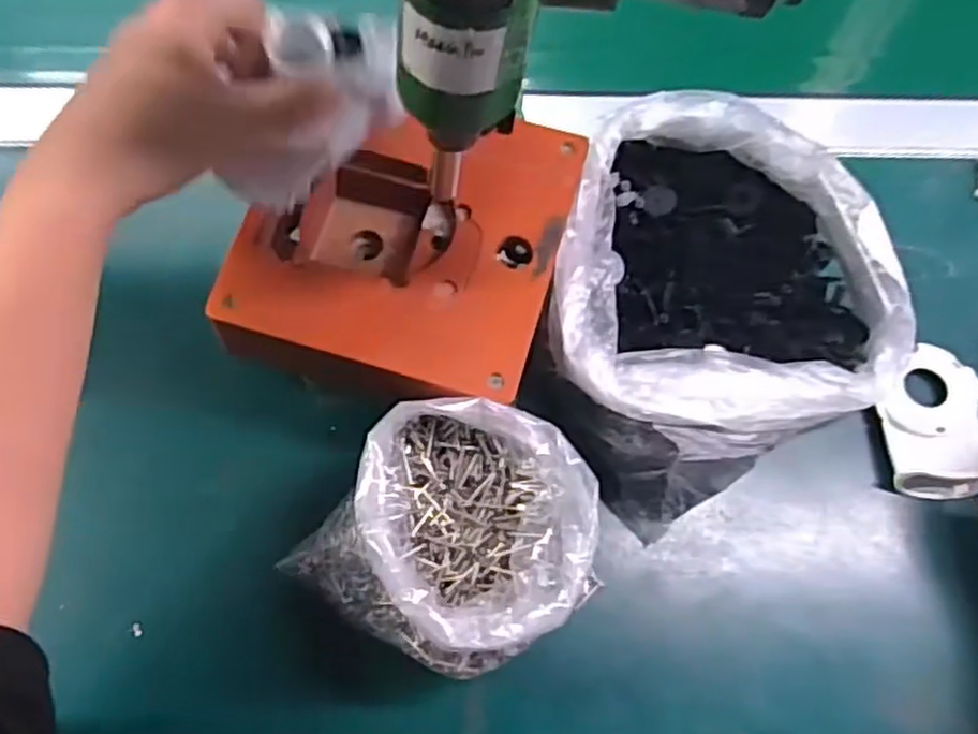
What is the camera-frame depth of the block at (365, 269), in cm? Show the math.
Edges: (220, 266), (554, 266)
True size parallel to the image plane ~ 17.2 cm
Apparent size = 554 - 220 = 334 px
Focal length ~ 770 px
Depth = focal length * true size / apparent size = 770 * 17.2 / 334 = 39.7 cm
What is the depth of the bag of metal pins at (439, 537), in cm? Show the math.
Edges: (546, 422), (392, 647)
True size parallel to the image plane ~ 12.7 cm
Apparent size = sqrt((546 - 392)**2 + (647 - 422)**2) = 273 px
Depth = focal length * true size / apparent size = 770 * 12.7 / 273 = 35.8 cm
